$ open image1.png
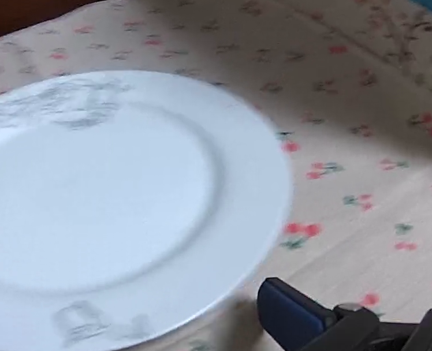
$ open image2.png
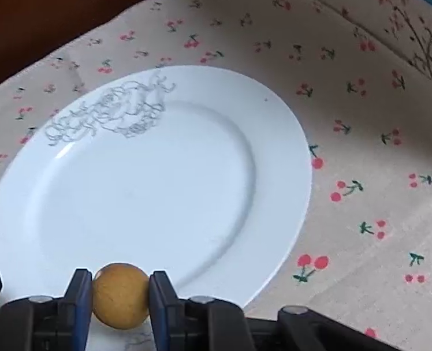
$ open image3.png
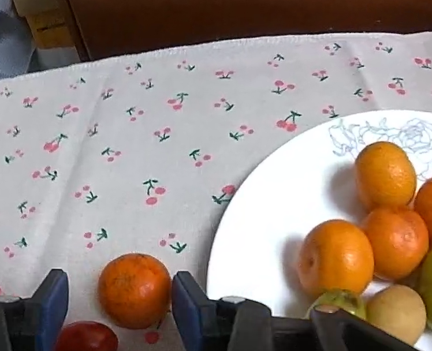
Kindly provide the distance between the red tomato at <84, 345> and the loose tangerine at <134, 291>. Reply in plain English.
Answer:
Straight line: 31 millimetres.
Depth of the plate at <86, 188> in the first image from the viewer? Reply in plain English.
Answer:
It's 212 millimetres away.
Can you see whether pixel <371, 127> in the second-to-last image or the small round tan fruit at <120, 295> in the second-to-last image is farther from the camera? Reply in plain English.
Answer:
My answer is pixel <371, 127> in the second-to-last image.
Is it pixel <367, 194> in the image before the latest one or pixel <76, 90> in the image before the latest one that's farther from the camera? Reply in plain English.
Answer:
pixel <76, 90> in the image before the latest one
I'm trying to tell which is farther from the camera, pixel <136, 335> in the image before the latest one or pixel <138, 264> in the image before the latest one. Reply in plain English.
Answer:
Pixel <138, 264> in the image before the latest one is deeper.
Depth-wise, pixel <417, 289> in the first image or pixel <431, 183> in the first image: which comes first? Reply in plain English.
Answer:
Pixel <417, 289> in the first image is nearer.
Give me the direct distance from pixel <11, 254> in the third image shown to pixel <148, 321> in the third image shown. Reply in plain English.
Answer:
It comes to 95 millimetres.
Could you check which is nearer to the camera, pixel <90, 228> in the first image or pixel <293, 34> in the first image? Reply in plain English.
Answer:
Pixel <90, 228> in the first image sits closer.
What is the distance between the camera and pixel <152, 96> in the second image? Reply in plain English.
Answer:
Around 297 millimetres.
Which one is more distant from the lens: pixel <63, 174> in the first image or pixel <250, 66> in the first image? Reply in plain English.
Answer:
Pixel <250, 66> in the first image is the farther one.
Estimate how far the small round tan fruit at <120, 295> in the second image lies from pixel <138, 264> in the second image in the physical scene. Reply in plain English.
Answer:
That's roughly 84 millimetres.
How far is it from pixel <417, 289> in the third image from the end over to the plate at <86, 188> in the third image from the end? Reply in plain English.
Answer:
Just about 167 millimetres.
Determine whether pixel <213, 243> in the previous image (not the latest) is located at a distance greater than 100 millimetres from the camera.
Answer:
yes
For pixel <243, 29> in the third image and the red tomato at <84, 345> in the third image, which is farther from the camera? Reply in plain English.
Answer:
Pixel <243, 29> in the third image is further away.
